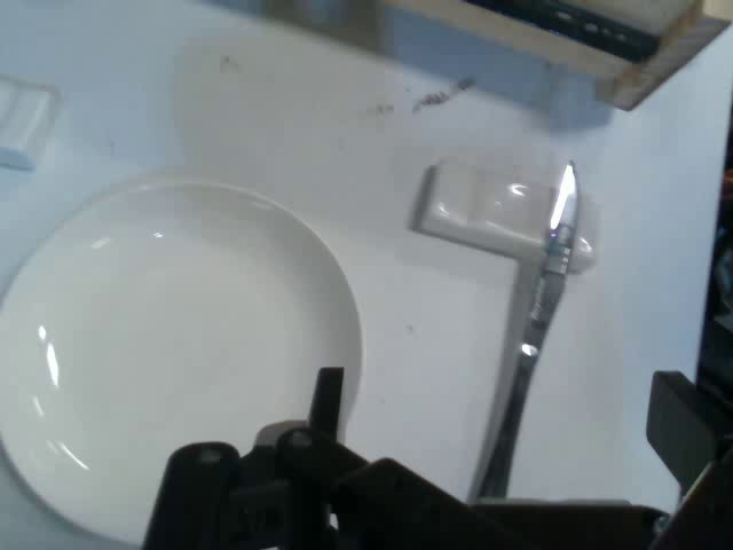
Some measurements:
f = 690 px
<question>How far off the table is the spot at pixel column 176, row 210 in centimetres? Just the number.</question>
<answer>1.9</answer>
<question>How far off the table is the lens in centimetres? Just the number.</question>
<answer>38.9</answer>
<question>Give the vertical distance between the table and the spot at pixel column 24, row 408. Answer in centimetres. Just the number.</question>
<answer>1.7</answer>
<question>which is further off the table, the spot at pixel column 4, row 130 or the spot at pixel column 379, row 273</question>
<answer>spot at pixel column 4, row 130</answer>
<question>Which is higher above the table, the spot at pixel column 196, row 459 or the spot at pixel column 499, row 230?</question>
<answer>spot at pixel column 196, row 459</answer>
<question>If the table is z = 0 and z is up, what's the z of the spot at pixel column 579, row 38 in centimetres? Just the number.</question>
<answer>6.2</answer>
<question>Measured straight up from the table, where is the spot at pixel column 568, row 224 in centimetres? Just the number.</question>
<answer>2.1</answer>
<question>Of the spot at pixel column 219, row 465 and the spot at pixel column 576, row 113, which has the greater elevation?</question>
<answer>spot at pixel column 219, row 465</answer>
